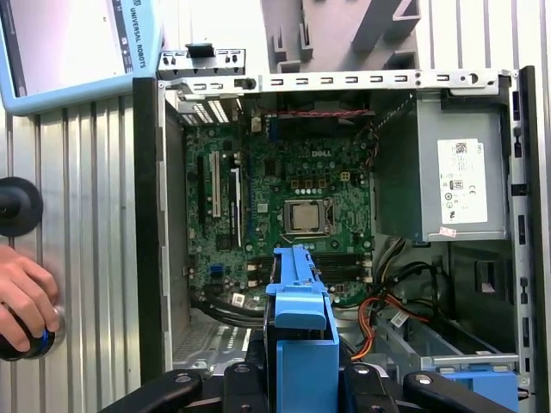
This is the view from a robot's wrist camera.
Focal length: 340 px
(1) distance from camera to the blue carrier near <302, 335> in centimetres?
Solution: ~11.8 cm
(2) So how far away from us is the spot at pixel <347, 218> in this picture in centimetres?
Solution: ~45.3 cm
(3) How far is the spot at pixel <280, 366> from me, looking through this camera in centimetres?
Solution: ~11.2 cm
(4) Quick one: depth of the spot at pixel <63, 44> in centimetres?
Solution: ~45.0 cm
